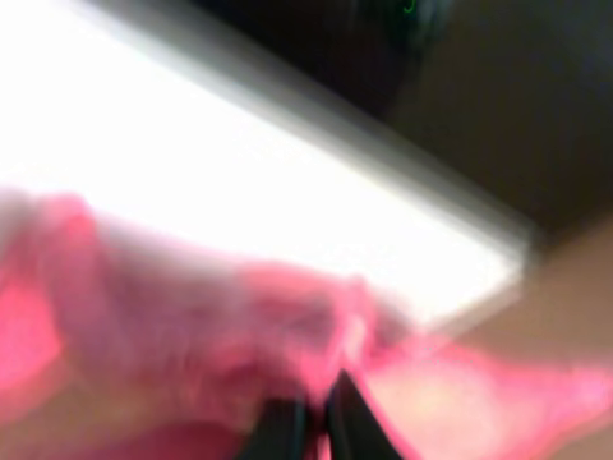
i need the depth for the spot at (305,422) approx. 2.9 inches
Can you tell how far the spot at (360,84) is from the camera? approx. 19.7 inches
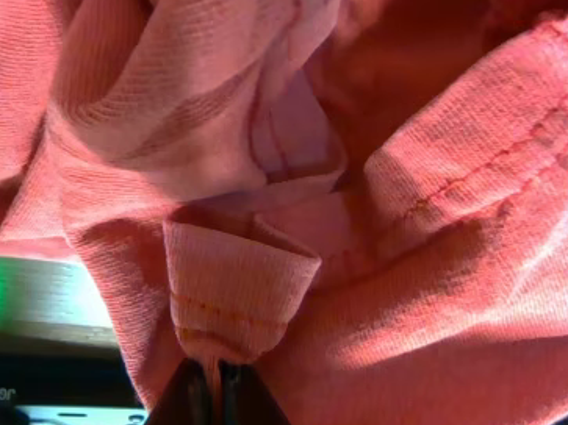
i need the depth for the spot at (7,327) approx. 9.5 inches
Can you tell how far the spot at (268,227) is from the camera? approx. 4.3 inches
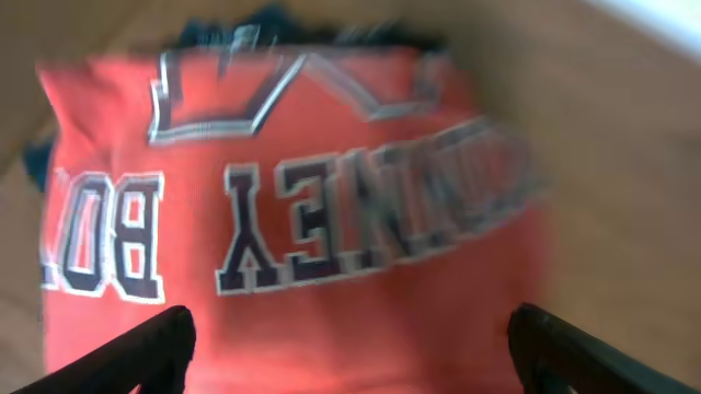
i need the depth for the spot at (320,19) approx. 14.2 inches
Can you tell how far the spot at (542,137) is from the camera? approx. 13.7 inches
